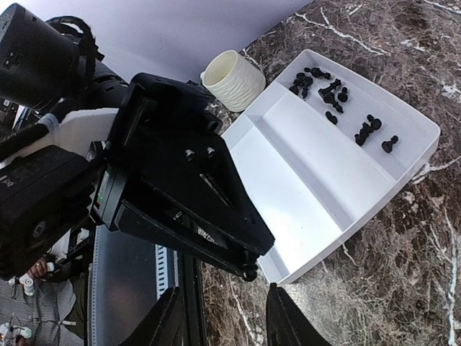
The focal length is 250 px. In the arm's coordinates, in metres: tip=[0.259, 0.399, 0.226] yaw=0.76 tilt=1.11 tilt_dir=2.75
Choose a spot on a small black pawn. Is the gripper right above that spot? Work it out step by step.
Small black pawn: pixel (386, 145)
Where the gripper would land: (343, 291)
Offset right in the picture ≈ 0.090 m
Offset up in the picture ≈ 0.152 m
Picture right, in the arm's axes = (cos(yaw), sin(yaw)) = (cos(0.76), sin(0.76)) = (0.725, 0.689)
Picture up, in the arm's axes = (-sin(yaw), cos(yaw)) = (-0.689, 0.725)
Move = offset right * picture right + offset up * picture up = 0.090 * (0.725, 0.689) + 0.152 * (-0.689, 0.725) = (-0.039, 0.172) m
Target = tip + move = (0.259, 0.399) + (-0.039, 0.172) = (0.220, 0.571) m
Distance to move = sqrt((-0.039)^2 + 0.172^2) = 0.176 m
Lined up (within 0.02 m)? 0.176 >= 0.02, so no
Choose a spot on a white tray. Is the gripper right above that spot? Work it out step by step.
White tray: pixel (315, 185)
Where the gripper would land: (343, 291)
Offset right in the picture ≈ -0.016 m
Offset up in the picture ≈ 0.140 m
Picture right, in the arm's axes = (cos(yaw), sin(yaw)) = (cos(0.76), sin(0.76)) = (0.725, 0.689)
Picture up, in the arm's axes = (-sin(yaw), cos(yaw)) = (-0.689, 0.725)
Move = offset right * picture right + offset up * picture up = -0.016 * (0.725, 0.689) + 0.140 * (-0.689, 0.725) = (-0.108, 0.090) m
Target = tip + move = (0.259, 0.399) + (-0.108, 0.090) = (0.151, 0.489) m
Distance to move = sqrt((-0.108)^2 + 0.090^2) = 0.141 m
Lined up (within 0.02 m)? 0.141 >= 0.02, so no
